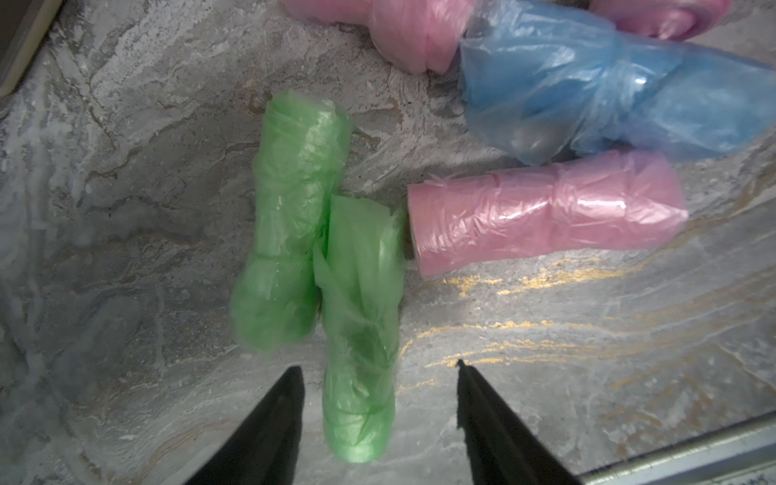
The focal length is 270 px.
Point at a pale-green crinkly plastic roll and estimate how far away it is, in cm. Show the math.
Position in the image: (359, 273)
Edges: (323, 327), (398, 332)
Size in the image = √((398 - 323)² + (332 - 327)²) = 75 px
True size ≈ 3.5 cm
Depth = focal length · true size / size in the image = 270 · 3.5 / 75 = 12.6 cm
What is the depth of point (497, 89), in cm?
11.3
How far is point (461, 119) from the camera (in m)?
0.14
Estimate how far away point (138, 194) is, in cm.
16.7
